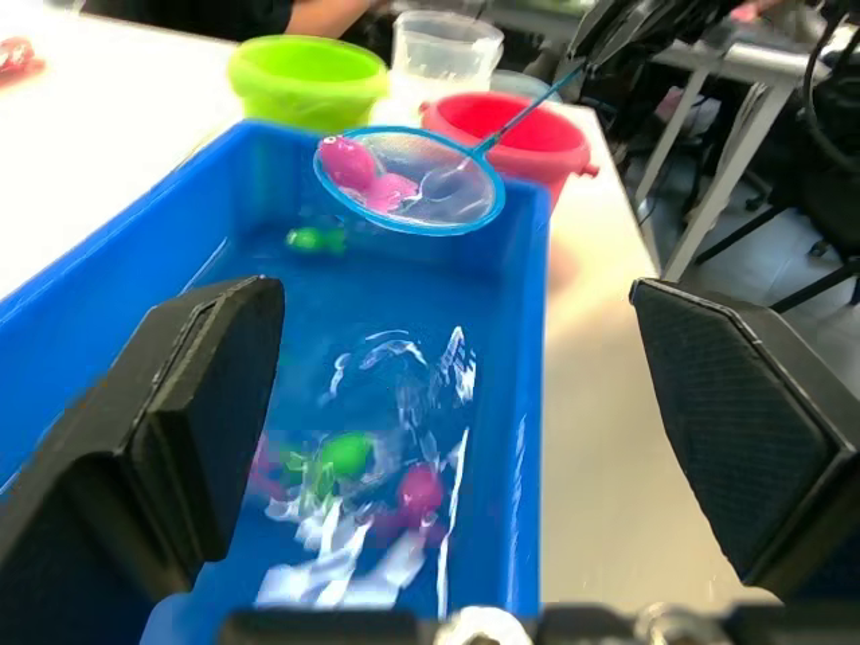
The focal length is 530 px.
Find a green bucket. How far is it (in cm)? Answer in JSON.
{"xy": [290, 94], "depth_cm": 33.3}
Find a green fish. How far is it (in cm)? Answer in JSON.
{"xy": [309, 241], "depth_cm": 32.8}
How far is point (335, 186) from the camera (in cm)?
23.3
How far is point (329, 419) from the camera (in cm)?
22.9
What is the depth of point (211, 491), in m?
0.064
